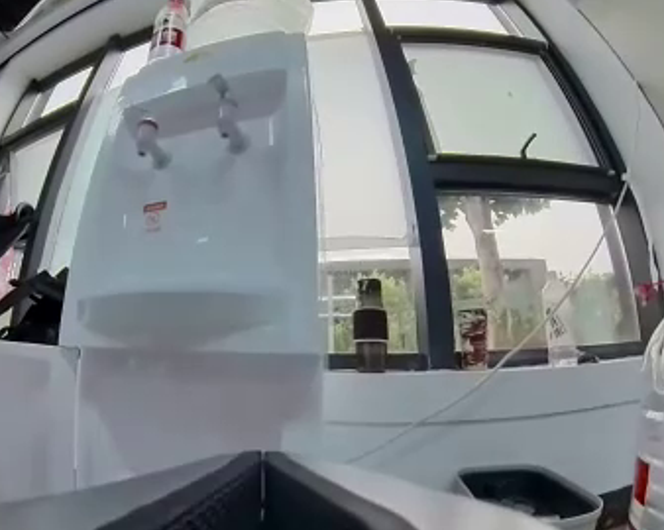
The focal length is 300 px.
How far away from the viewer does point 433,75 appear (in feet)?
3.874

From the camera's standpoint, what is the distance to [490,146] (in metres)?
1.061

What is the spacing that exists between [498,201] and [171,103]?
3.461ft

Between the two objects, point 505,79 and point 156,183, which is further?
point 505,79

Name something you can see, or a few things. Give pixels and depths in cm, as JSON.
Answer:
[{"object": "dispenser", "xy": [213, 193], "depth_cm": 31.9}]

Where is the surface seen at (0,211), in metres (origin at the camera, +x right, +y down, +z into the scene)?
(-2.076, -0.438, 1.199)

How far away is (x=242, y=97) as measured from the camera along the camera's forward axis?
13.60 inches

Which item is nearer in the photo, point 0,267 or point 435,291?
point 435,291

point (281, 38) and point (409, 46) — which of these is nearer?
point (281, 38)

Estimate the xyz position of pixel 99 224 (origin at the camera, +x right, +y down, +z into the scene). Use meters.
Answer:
(-0.276, -0.057, 0.292)

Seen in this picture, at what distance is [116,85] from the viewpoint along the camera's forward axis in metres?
1.399

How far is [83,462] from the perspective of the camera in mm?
225

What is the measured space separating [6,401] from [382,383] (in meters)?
0.564

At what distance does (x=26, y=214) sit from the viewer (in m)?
0.910

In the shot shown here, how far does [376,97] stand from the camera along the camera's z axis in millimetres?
1180

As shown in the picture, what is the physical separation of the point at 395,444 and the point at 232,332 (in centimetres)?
41.3

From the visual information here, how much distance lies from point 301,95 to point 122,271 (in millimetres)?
291

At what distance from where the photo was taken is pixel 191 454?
0.244 metres
